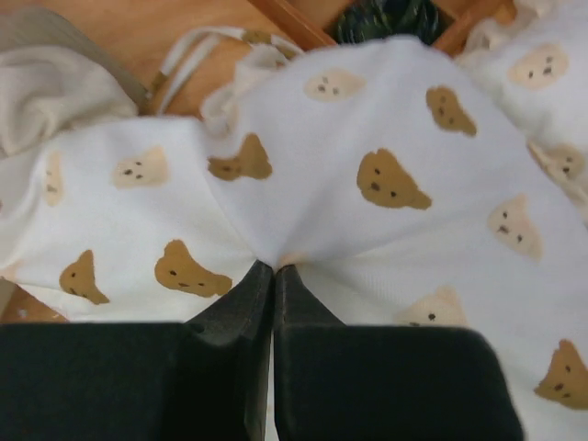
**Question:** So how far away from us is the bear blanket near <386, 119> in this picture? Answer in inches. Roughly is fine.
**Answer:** about 7 inches

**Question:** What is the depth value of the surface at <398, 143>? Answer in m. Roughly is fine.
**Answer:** about 0.17 metres

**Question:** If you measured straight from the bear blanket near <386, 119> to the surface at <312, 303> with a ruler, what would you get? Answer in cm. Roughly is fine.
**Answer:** about 11 centimetres

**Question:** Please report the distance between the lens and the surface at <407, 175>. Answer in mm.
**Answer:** about 168 millimetres

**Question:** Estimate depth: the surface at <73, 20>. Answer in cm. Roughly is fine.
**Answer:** about 42 centimetres

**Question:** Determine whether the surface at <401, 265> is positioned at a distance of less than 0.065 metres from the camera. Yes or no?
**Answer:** no

